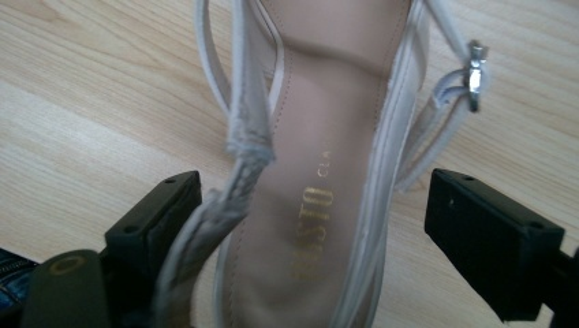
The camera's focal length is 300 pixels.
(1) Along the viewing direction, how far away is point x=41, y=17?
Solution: Depth: 14.0 centimeters.
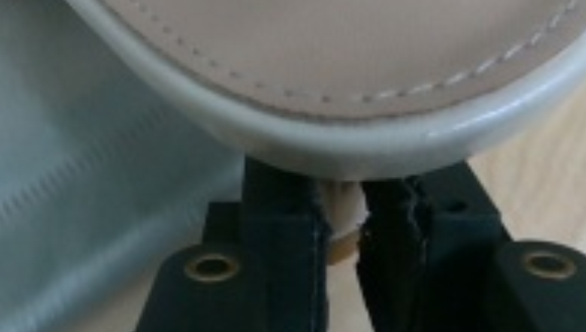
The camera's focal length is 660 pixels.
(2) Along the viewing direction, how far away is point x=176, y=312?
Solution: Depth: 6.9 centimeters.
